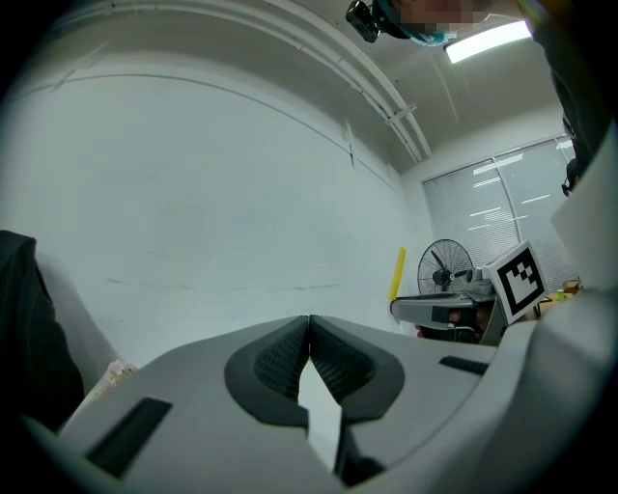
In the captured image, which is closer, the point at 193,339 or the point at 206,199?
the point at 193,339

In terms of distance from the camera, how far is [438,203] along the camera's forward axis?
64.01 inches

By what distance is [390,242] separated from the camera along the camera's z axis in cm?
137.3

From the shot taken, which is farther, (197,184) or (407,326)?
(407,326)

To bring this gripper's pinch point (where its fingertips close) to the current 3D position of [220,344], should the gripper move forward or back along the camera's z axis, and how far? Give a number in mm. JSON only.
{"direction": "back", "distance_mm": 50}

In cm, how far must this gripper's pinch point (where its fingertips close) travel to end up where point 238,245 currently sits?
54.3

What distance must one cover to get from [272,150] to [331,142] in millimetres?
628

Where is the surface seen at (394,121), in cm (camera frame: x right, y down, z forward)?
(98.2, -145.9, 124.3)

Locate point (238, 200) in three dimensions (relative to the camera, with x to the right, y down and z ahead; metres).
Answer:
(-0.313, -0.200, 0.582)

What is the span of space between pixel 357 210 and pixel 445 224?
1.528m

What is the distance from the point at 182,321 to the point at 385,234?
156.9 centimetres

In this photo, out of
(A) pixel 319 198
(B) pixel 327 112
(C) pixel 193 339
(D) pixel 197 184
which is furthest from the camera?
(B) pixel 327 112

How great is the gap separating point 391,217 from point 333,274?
112.2 cm

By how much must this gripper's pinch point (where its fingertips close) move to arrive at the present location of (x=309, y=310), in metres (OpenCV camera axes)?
(-0.011, 0.275, 0.597)

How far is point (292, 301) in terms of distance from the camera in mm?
659

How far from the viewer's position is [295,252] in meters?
0.718

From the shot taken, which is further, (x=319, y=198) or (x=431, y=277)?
(x=431, y=277)

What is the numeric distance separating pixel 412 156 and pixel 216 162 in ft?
8.293

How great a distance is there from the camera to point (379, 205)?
4.421 feet

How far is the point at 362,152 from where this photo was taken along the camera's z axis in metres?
1.431

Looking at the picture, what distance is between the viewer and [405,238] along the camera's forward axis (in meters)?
1.659

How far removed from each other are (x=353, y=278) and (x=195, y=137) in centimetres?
119.8

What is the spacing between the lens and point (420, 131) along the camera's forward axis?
4.294 ft

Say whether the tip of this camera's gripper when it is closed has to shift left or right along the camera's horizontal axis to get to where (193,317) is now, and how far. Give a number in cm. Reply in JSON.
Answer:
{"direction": "left", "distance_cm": 43.1}

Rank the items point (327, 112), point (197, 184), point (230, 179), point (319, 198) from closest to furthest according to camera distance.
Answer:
point (197, 184), point (230, 179), point (319, 198), point (327, 112)

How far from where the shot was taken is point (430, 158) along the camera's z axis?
168.6cm

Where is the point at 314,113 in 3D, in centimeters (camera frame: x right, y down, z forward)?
(4.0, -125.3, 109.3)
